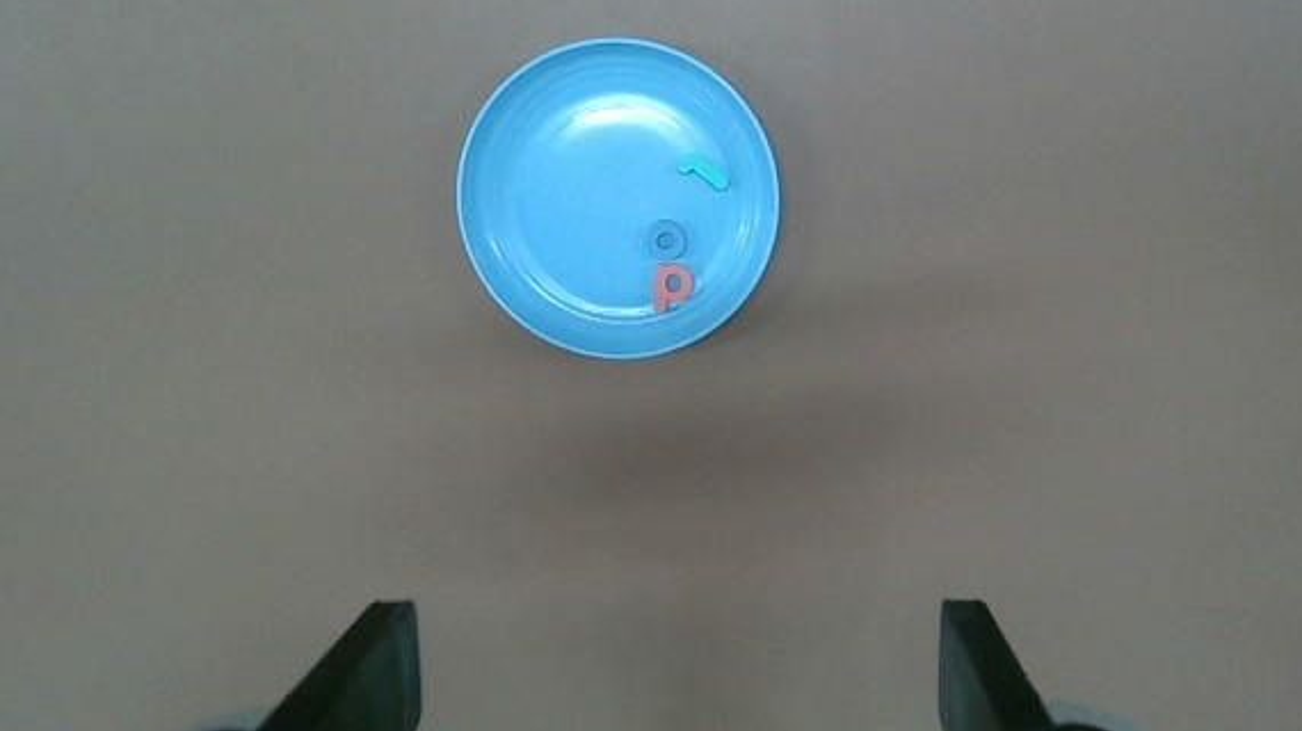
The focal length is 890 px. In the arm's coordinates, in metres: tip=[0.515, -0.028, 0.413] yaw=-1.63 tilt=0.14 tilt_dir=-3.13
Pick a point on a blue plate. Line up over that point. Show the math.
Blue plate: at (549, 204)
Where the gripper would land: (714, 233)
Error right in the image ≈ -0.104 m
Error up in the image ≈ 0.021 m
Image right, in the arm's axes = (cos(yaw), sin(yaw)) = (cos(-1.63), sin(-1.63)) = (-0.059, -0.998)
Image up, in the arm's axes = (-sin(yaw), cos(yaw)) = (0.998, -0.059)
Move = error right × image right + error up × image up = -0.104 × (-0.059, -0.998) + 0.021 × (0.998, -0.059) = (0.027, 0.103) m
New position = tip + move = (0.515, -0.028) + (0.027, 0.103) = (0.542, 0.075) m
Length of the move = √(0.027² + 0.103²) = 0.106 m
Already lined up (within 0.02 m)? 0.106 ≥ 0.02, so no
